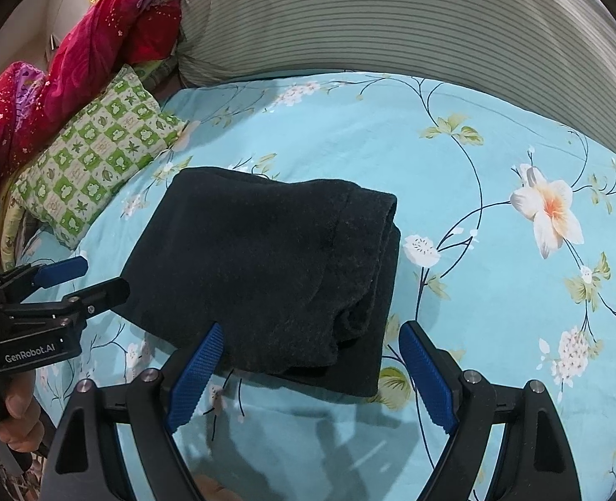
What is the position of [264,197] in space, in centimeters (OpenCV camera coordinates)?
(-3.0, -3.7, 17.3)

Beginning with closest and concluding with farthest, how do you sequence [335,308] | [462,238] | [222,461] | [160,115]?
[335,308], [222,461], [462,238], [160,115]

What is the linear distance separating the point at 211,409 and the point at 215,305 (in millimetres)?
92

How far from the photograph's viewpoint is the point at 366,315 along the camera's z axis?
0.132 metres

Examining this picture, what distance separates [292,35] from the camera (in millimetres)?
306

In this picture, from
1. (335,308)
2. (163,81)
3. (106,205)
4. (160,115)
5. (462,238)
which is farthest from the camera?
(163,81)

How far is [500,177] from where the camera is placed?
20.4 cm

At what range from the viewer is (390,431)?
0.134 metres

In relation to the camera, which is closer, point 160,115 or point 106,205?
point 106,205

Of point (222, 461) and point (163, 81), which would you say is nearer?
point (222, 461)

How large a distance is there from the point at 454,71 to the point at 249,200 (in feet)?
1.067

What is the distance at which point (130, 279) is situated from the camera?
0.182m

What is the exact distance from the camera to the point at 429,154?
0.234 metres

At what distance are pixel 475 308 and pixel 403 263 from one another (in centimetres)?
6.9

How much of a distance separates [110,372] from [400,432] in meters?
0.282

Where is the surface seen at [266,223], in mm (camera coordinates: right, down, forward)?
(-28, -18, 169)

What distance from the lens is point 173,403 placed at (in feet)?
0.210

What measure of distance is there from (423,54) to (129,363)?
1.686 feet

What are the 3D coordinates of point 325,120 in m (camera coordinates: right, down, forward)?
(0.022, -0.162, 0.290)

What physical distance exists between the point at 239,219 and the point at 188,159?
0.255m

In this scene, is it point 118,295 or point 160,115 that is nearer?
point 118,295

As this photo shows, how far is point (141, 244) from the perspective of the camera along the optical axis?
0.199m

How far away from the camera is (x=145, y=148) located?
374 millimetres
